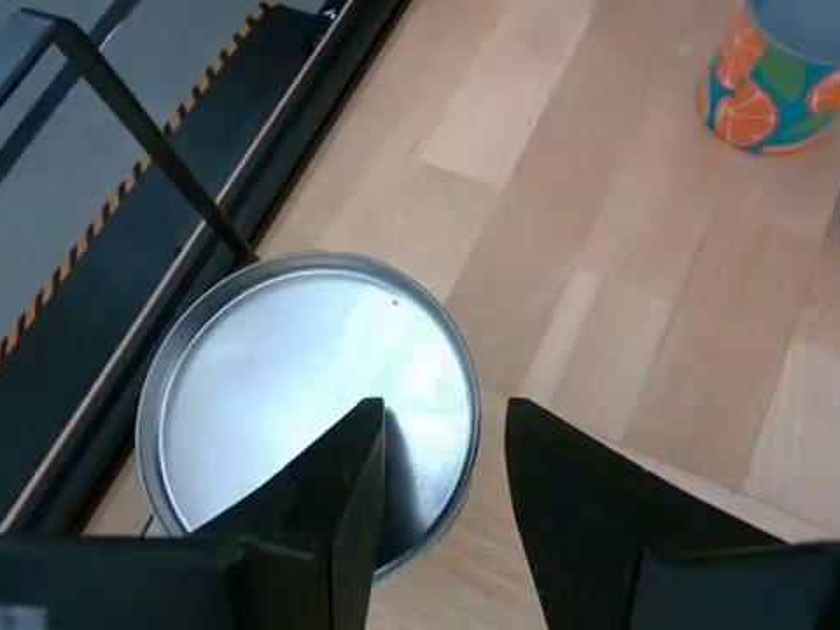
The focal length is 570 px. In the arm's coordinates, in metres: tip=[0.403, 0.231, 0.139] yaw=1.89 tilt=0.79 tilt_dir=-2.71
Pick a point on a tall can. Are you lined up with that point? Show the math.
Tall can: at (798, 58)
Going straight down, the gripper lands at: (442, 418)
Offset right in the image ≈ 0.145 m
Offset up in the image ≈ 0.158 m
Image right, in the arm's axes = (cos(yaw), sin(yaw)) = (cos(1.89), sin(1.89)) = (-0.314, 0.949)
Image up, in the arm's axes = (-sin(yaw), cos(yaw)) = (-0.949, -0.314)
Move = offset right * image right + offset up * image up = 0.145 * (-0.314, 0.949) + 0.158 * (-0.949, -0.314) = (-0.195, 0.088) m
New position = tip + move = (0.403, 0.231) + (-0.195, 0.088) = (0.208, 0.319) m
Length of the move = sqrt((-0.195)^2 + 0.088^2) = 0.214 m
Lined up (within 0.02 m)? 0.214 >= 0.02, so no
